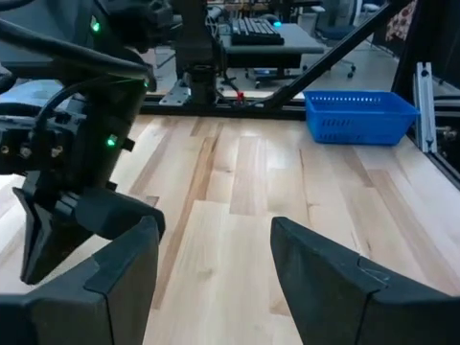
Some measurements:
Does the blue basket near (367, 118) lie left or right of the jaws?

right

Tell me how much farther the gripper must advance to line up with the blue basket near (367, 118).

0.365 m

